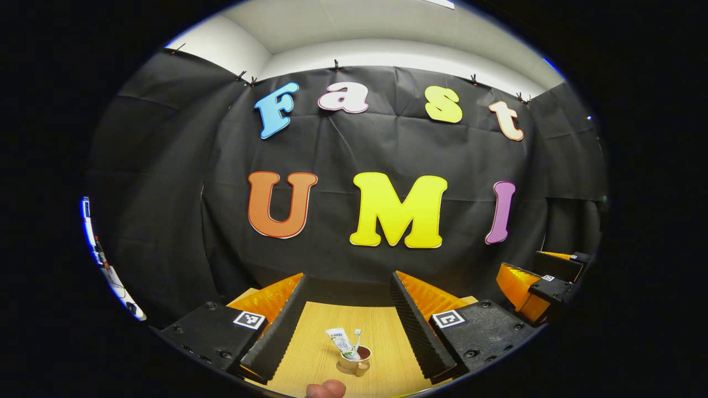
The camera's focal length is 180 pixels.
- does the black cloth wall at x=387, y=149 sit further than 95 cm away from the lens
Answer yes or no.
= No
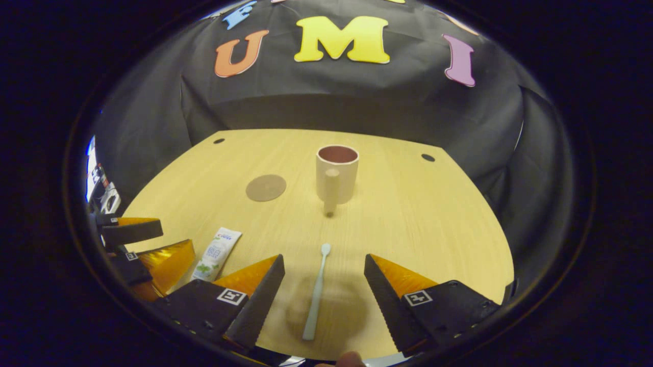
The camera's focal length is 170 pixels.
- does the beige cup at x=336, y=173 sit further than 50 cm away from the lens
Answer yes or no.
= No
